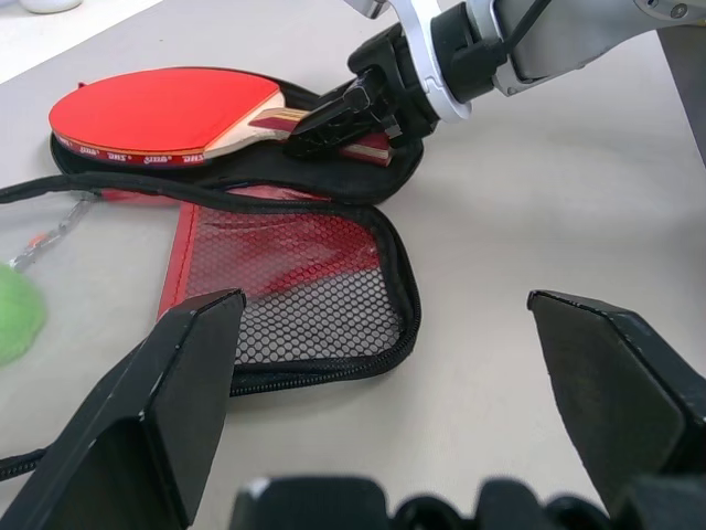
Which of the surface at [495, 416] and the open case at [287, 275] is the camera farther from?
The open case at [287, 275]
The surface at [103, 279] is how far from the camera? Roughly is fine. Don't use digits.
Twenty-two centimetres
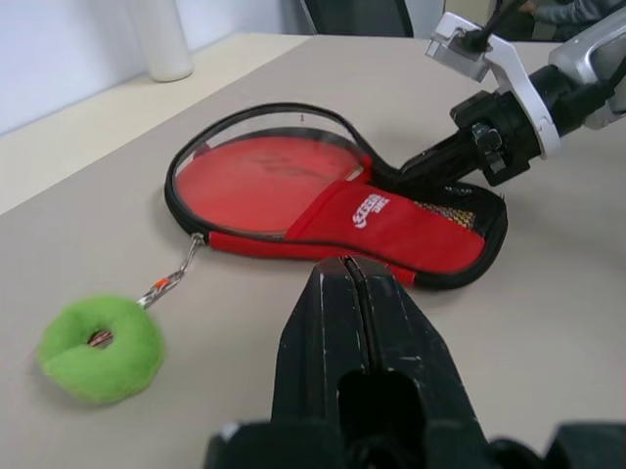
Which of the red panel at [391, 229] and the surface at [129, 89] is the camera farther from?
The surface at [129, 89]
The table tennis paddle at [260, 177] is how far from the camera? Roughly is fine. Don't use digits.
Thirty-two centimetres
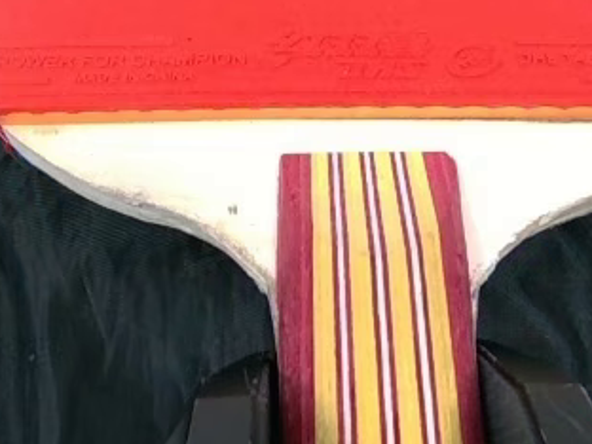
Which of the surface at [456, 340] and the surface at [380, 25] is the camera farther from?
The surface at [380, 25]
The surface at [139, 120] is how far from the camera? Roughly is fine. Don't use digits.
Eleven centimetres
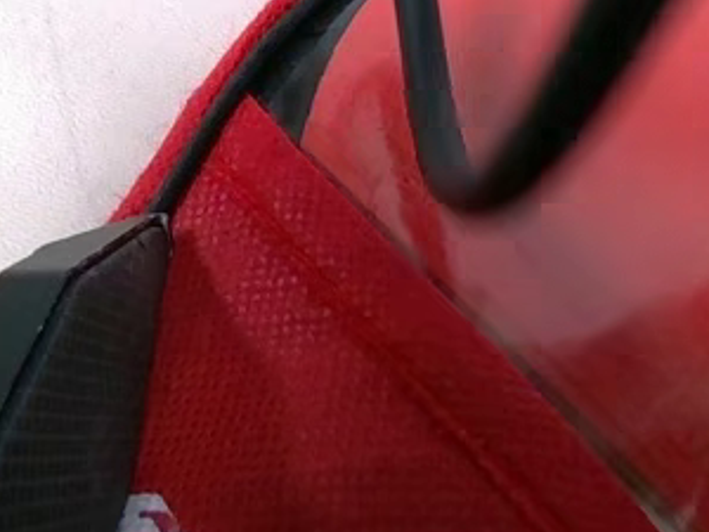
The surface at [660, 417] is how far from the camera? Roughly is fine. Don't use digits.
Ten centimetres
